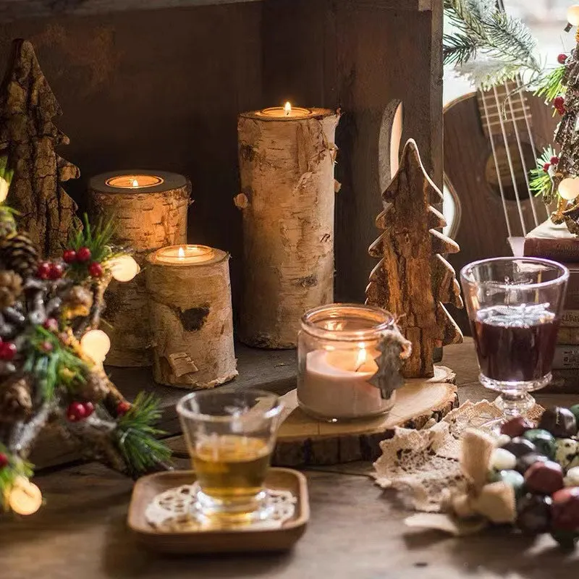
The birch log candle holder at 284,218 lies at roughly 154 centimeters from the camera.
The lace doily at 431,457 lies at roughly 136 centimeters from the camera.
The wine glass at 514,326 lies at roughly 136 centimeters from the camera.
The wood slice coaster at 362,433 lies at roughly 135 centimeters from the camera.
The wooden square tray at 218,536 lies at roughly 121 centimeters from the camera.
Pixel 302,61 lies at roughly 165 centimeters from the camera.
